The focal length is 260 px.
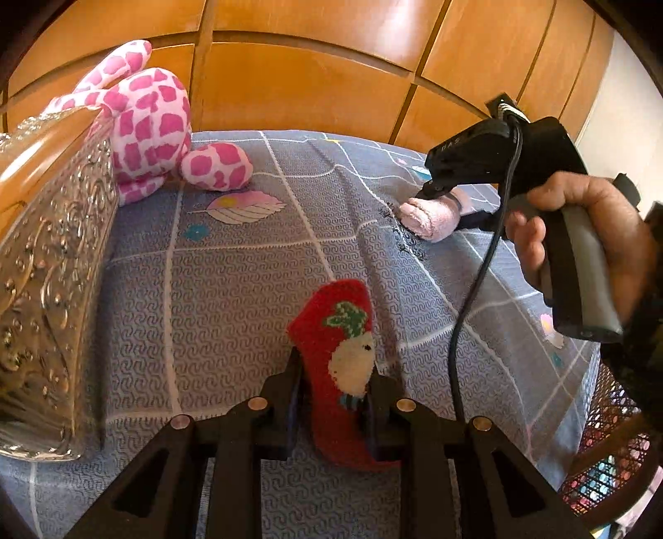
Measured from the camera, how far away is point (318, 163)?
0.28 metres

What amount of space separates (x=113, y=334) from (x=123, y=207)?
0.418ft

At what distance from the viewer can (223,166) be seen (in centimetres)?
18.0

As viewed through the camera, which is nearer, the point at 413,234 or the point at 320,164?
the point at 413,234

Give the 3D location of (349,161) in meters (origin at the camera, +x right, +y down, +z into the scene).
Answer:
(0.027, -0.171, 0.312)

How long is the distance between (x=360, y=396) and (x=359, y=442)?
0.062 feet

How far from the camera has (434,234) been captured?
21.8 centimetres

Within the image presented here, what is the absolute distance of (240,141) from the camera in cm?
28.0

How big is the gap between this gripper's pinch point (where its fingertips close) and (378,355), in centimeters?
2.9

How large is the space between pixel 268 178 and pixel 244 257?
4.57 inches

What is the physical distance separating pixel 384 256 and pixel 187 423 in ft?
0.58

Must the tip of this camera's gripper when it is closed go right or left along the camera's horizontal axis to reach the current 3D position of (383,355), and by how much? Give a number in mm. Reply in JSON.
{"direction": "right", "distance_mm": 31}

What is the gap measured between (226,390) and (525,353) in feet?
0.76

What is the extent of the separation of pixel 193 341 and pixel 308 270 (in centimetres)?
8.5

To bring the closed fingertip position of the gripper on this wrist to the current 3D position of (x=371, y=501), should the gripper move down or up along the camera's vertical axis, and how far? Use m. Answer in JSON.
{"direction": "down", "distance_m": 0.061}

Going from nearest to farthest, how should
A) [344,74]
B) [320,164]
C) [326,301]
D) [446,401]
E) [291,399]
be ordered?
[291,399] → [326,301] → [446,401] → [320,164] → [344,74]

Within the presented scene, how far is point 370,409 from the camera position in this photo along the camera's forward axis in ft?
0.25

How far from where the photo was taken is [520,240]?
127 mm

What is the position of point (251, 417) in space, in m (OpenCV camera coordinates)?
(-0.024, 0.039, 0.068)

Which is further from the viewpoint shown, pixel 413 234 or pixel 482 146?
pixel 413 234

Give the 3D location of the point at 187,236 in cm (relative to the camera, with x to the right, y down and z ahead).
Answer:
(-10.0, -3.7, 15.7)

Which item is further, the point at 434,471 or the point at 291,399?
the point at 291,399

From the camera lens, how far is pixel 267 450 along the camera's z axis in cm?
6.2

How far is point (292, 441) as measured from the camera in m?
0.07

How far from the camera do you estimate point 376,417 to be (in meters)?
0.07

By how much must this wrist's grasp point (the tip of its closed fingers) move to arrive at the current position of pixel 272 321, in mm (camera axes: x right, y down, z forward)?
(-30, -17, 4)

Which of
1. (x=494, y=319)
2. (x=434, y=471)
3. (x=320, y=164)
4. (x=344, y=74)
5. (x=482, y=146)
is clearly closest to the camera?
(x=434, y=471)
